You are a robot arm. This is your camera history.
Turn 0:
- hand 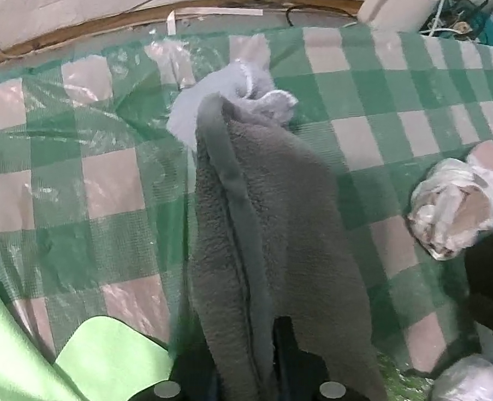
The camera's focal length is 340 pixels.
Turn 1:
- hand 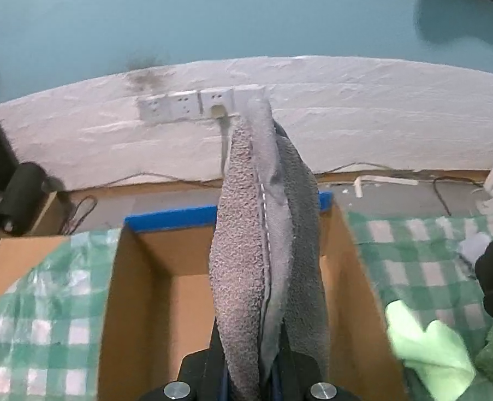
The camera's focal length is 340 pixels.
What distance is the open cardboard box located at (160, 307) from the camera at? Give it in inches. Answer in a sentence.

The distance from the camera to the open cardboard box located at (160, 307) comes out to 14.8 inches.

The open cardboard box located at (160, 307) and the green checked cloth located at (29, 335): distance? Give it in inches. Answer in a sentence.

In the real scene, the open cardboard box located at (160, 307) and the green checked cloth located at (29, 335) are separated by 7.6 inches, point to point.

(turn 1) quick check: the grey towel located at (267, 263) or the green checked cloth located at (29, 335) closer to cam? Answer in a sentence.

Comparing the grey towel located at (267, 263) and the green checked cloth located at (29, 335), the smaller distance from the camera belongs to the grey towel.

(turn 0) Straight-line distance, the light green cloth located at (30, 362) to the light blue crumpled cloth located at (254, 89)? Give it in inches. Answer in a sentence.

The distance of the light green cloth located at (30, 362) from the light blue crumpled cloth located at (254, 89) is about 6.1 inches.

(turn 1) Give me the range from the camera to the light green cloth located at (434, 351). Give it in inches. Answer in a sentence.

The range from the camera to the light green cloth located at (434, 351) is 11.2 inches.

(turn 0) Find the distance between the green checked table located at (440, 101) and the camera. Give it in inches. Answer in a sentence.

From where the picture was taken, the green checked table located at (440, 101) is about 9.2 inches away.

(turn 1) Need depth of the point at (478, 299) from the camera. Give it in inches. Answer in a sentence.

The distance from the camera to the point at (478, 299) is 13.8 inches.

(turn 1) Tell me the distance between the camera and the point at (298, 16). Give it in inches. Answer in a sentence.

The point at (298, 16) lies at roughly 27.5 inches from the camera.

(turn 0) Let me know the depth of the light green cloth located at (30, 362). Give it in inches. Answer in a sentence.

The distance from the camera to the light green cloth located at (30, 362) is 4.5 inches.

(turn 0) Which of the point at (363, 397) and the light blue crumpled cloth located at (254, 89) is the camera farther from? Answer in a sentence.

Between the point at (363, 397) and the light blue crumpled cloth located at (254, 89), the more distant from the lens is the light blue crumpled cloth located at (254, 89).

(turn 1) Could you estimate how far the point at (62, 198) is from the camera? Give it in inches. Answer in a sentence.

The image puts the point at (62, 198) at a depth of 41.9 inches.

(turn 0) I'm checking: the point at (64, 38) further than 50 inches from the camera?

No.

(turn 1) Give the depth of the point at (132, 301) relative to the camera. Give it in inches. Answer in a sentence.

The camera depth at the point at (132, 301) is 12.5 inches.

